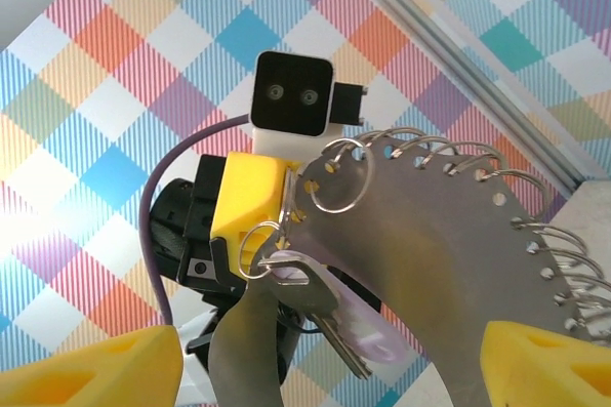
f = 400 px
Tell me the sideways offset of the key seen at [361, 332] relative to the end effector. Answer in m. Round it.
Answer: Looks like 0.01 m right.
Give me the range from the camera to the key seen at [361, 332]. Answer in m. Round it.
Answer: Roughly 0.11 m.
